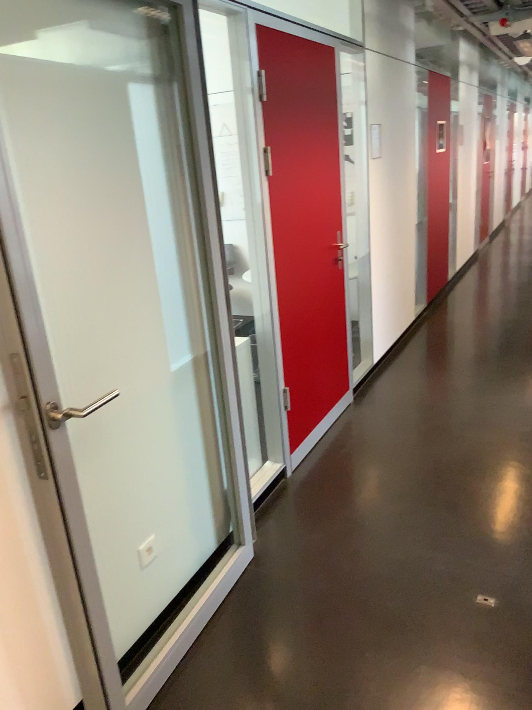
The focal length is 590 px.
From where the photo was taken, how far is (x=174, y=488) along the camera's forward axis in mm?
2156

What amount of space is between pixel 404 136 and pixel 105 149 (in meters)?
3.56

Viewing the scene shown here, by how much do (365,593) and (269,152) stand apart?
190 cm

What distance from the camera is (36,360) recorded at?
1.39 meters

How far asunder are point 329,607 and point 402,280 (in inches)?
132

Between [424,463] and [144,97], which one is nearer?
[144,97]

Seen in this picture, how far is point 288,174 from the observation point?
9.51ft

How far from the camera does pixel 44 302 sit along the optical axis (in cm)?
156

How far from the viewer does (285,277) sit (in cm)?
294

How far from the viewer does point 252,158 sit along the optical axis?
8.36ft

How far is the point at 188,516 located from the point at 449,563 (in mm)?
1035

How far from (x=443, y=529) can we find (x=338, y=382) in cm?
137

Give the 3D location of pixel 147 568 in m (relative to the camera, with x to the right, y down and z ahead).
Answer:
(-0.41, 0.77, 2.04)

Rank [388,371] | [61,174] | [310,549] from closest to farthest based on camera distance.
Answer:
[61,174]
[310,549]
[388,371]

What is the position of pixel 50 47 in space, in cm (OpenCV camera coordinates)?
(-56, -78, 153)

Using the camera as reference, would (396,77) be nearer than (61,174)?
No

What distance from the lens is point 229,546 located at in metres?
2.39

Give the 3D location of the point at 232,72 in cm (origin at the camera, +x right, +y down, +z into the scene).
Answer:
(-13, -113, 242)

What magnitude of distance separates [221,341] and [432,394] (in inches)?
84.2

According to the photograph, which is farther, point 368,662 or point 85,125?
point 368,662

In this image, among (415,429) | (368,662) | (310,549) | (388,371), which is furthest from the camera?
(388,371)

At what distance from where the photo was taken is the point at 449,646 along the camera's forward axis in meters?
1.93

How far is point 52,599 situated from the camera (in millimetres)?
1559
